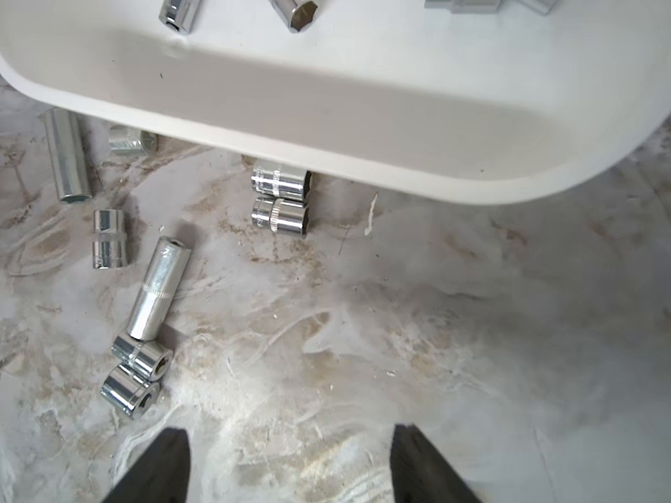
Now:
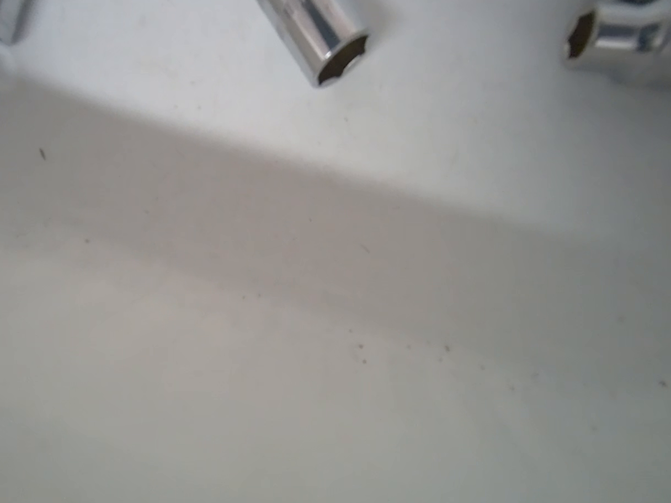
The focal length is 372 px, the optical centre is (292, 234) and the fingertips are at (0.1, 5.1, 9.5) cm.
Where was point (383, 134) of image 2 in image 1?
[332, 51]
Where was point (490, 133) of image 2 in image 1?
[389, 45]
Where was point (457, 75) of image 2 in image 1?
[368, 18]
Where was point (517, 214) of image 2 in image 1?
[405, 84]
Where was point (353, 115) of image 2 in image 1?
[319, 42]
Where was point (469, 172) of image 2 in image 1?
[379, 65]
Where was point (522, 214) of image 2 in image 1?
[407, 83]
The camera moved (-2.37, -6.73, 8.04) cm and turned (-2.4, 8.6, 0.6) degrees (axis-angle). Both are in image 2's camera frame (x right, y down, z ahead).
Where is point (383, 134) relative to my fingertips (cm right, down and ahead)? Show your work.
In image 1: (332, 51)
Lens distortion: small, but non-square pixels can throw off triangulation
Depth by eye ≈ 9.3 cm
Right of the camera ≈ 2.3 cm
Down from the camera ≈ -2.3 cm
Offset = (right, down, depth) − fingertips = (2.3, -2.3, 9.3) − (0.1, 5.1, 9.5) = (2.2, -7.4, -0.2) cm
Between the fingers? no
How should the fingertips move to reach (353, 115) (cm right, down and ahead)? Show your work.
In image 1: (319, 42)
Lens distortion: small, but non-square pixels can throw off triangulation
Depth by eye ≈ 9.4 cm
Right of the camera ≈ 1.6 cm
Down from the camera ≈ -2.8 cm
Offset = (right, down, depth) − fingertips = (1.6, -2.8, 9.4) − (0.1, 5.1, 9.5) = (1.5, -7.9, -0.1) cm
Between the fingers? no
